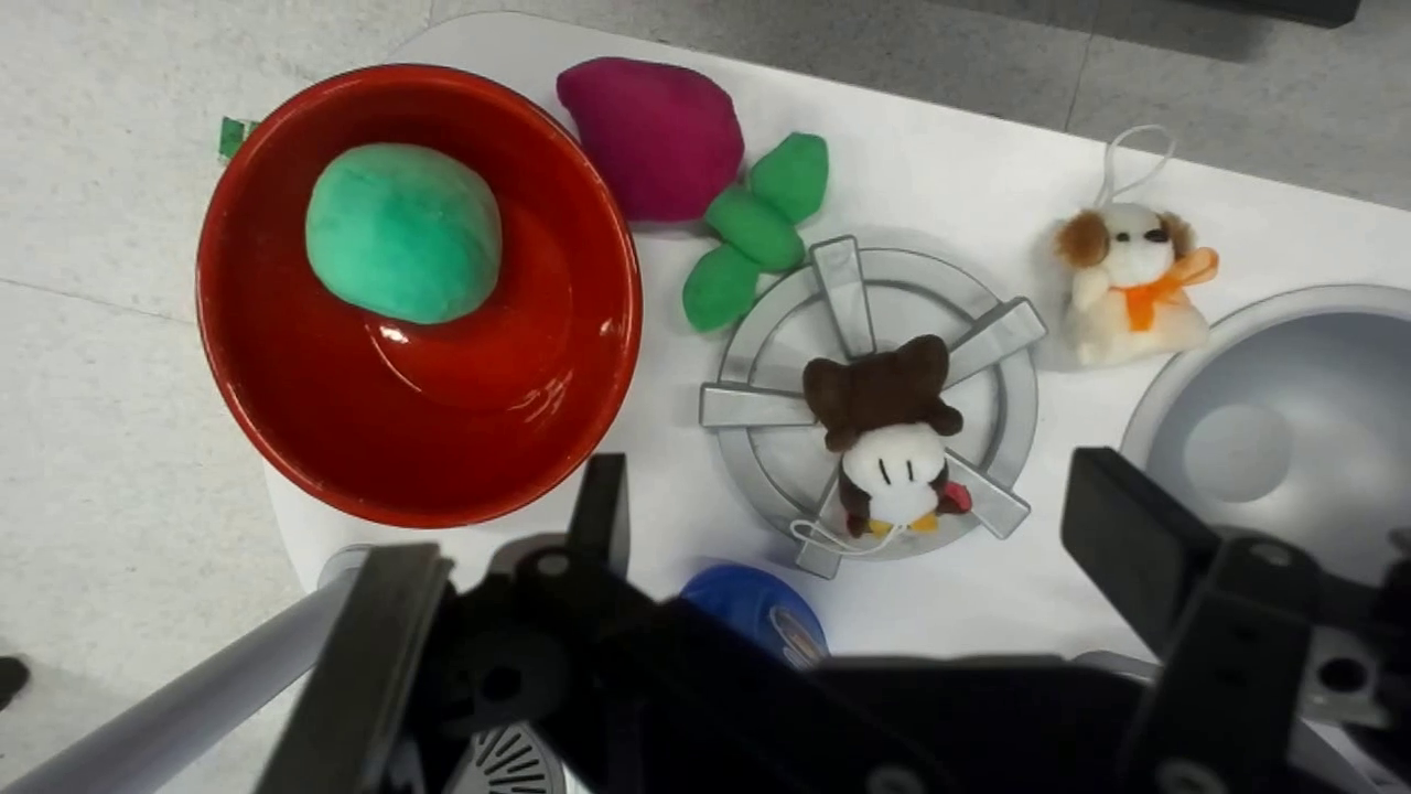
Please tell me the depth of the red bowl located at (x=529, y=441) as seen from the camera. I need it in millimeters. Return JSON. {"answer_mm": 352}
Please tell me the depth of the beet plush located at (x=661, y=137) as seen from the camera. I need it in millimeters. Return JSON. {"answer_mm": 328}
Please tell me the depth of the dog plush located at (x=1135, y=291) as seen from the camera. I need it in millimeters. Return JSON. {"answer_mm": 314}
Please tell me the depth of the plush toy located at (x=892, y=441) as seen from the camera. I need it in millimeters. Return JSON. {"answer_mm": 305}
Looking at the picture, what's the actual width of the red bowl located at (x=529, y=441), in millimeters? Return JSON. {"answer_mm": 164}
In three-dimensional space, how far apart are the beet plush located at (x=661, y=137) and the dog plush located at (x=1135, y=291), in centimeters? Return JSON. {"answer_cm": 19.6}
